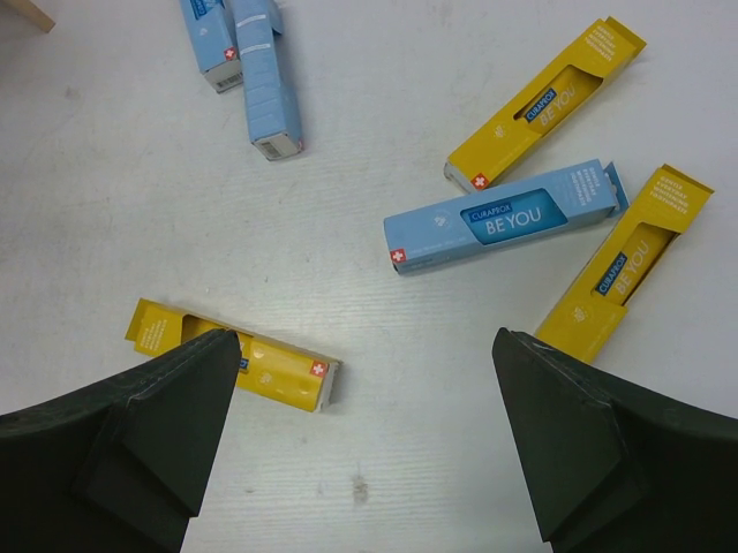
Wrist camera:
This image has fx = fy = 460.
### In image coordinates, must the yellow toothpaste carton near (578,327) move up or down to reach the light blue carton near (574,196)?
up

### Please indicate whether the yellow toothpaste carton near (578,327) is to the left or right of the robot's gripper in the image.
right

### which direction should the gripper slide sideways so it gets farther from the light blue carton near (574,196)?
left

